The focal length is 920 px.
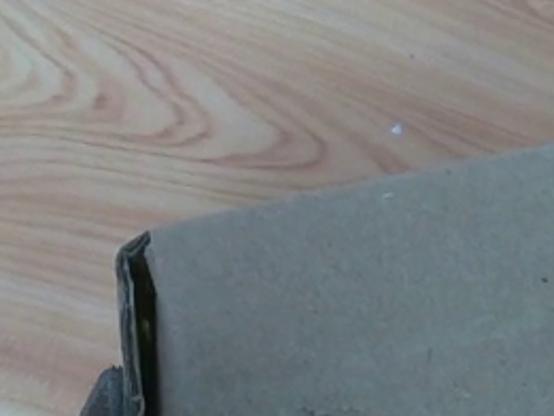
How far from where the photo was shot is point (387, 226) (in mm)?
94

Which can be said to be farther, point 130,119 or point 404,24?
point 404,24

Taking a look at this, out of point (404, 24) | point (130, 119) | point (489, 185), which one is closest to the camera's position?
point (489, 185)

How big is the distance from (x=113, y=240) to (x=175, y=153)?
0.088 ft

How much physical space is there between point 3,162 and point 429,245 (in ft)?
0.485

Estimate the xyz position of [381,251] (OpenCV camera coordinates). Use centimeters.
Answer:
(1.0, 0.4, 9.3)

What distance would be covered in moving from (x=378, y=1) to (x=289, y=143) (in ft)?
0.153

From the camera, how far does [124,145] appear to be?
0.734 feet

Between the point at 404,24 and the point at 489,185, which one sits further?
the point at 404,24

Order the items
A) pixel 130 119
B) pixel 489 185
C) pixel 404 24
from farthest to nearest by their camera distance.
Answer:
pixel 404 24
pixel 130 119
pixel 489 185

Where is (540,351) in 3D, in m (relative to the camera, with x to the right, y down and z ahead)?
(0.025, 0.014, 0.092)

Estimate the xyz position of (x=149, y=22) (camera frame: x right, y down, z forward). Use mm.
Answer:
(-33, -46, 234)

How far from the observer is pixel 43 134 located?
0.220 meters

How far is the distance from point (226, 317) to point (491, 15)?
0.184 metres

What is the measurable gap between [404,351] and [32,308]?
0.138 metres

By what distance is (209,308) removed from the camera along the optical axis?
9.0cm

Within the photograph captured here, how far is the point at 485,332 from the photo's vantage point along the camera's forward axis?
9.2 cm

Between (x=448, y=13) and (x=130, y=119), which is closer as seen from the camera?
(x=130, y=119)

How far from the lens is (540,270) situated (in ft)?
0.308

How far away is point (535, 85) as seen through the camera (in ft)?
0.820

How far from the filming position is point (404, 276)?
0.092 m

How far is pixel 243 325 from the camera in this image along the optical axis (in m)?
0.089
